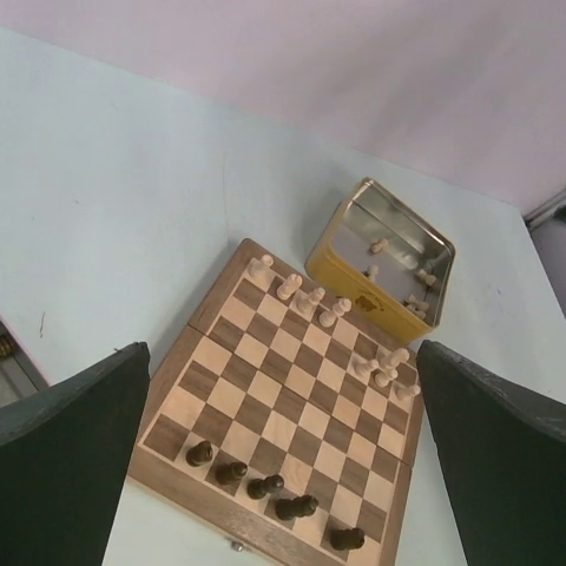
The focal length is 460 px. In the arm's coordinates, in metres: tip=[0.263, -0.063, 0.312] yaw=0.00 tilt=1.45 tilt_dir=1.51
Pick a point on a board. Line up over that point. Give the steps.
Board: at (254, 380)
Going straight down, the gripper lands at: (120, 482)
Gap right in the picture: about 0.107 m
Gap up in the picture: about 0.099 m
Picture right, in the arm's axes = (cos(yaw), sin(yaw)) = (cos(0.00), sin(0.00)) = (1.000, 0.000)
Picture up, in the arm's axes = (-sin(yaw), cos(yaw)) = (0.000, 1.000)
Move = gap right * picture right + gap up * picture up = 0.107 * (1.000, 0.000) + 0.099 * (0.000, 1.000) = (0.107, 0.099) m
Goal = tip + move = (0.263, -0.063) + (0.107, 0.099) = (0.370, 0.036) m
Length of the move = sqrt(0.107^2 + 0.099^2) = 0.146 m
Already lined up (within 0.02 m)? 0.146 >= 0.02, so no
